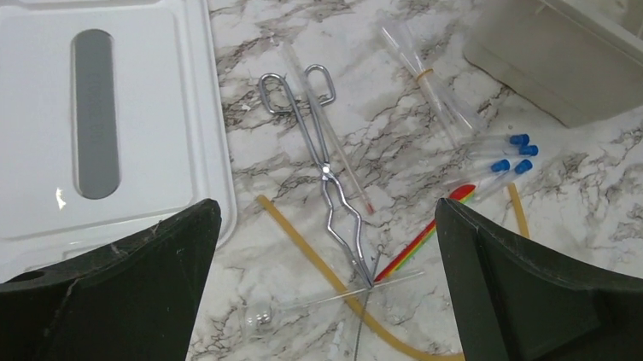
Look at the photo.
- in the image, relative to the amber rubber tube at (x=390, y=339), is the white lid at (x=61, y=138) left or right?
[a] right
[b] left
- b
- In the image, to move the amber rubber tube at (x=390, y=339) to the white lid at (x=61, y=138), is the direction down or up?
[a] down
[b] up
- b
